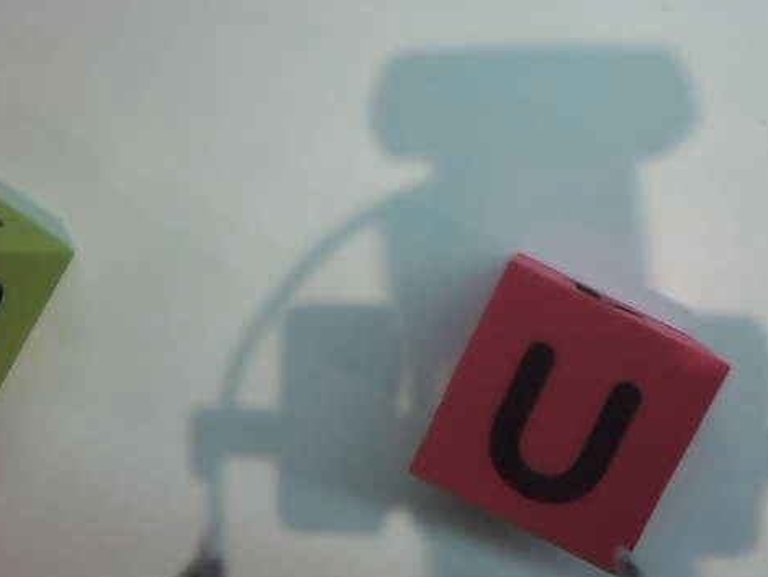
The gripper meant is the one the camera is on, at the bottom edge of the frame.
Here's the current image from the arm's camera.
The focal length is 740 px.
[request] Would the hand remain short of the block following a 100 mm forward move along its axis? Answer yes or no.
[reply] No
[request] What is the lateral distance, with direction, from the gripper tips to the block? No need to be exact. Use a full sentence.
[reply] The left/right gap between the gripper fingers and the block measures 25 mm to the right.
